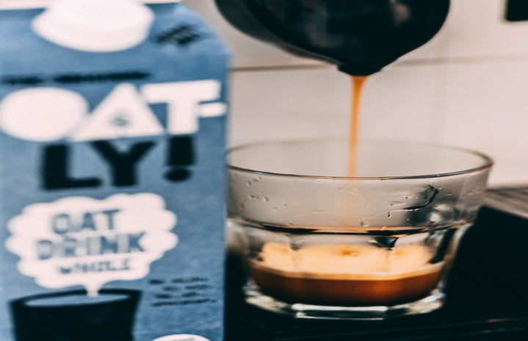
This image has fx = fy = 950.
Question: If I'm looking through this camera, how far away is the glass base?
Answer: 294 millimeters

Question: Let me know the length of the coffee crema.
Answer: 59 millimeters

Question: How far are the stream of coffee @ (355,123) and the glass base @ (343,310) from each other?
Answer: 66 millimeters

